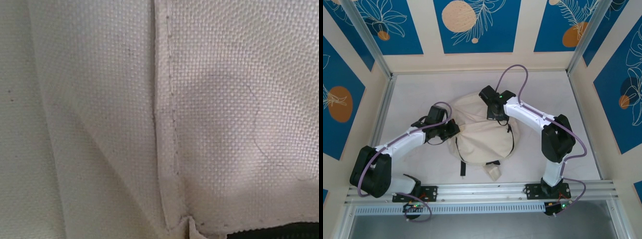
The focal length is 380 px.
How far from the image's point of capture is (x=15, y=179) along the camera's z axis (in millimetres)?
99

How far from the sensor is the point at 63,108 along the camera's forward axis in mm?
97

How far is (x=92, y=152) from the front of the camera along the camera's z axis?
99 millimetres

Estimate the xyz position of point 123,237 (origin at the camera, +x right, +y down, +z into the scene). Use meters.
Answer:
(-0.010, 0.032, 0.102)

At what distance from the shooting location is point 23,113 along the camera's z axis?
0.10m

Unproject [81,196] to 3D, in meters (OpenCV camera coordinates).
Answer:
(-0.020, 0.020, 0.101)

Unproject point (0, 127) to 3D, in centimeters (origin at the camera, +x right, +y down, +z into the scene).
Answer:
(-3.9, 0.2, 9.7)

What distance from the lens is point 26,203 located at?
0.10 meters

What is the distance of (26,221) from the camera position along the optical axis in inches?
3.93

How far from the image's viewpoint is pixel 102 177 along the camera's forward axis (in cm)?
10.0

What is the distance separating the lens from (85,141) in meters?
0.10

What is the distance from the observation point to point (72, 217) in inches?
3.99
